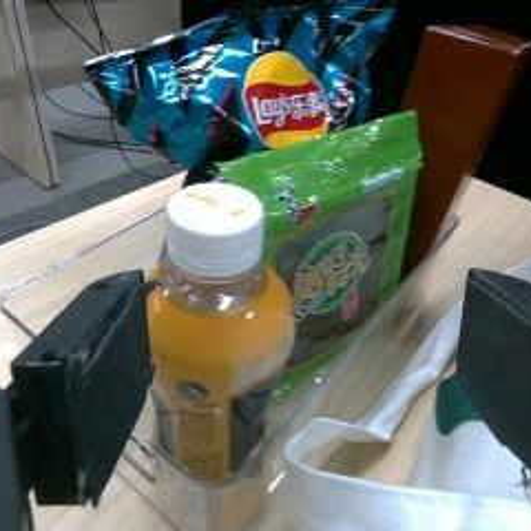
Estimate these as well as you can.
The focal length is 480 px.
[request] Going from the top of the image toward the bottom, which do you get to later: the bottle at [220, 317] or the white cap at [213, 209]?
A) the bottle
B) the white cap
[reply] A
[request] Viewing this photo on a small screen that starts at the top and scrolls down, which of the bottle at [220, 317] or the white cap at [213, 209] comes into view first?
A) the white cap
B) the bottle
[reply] A
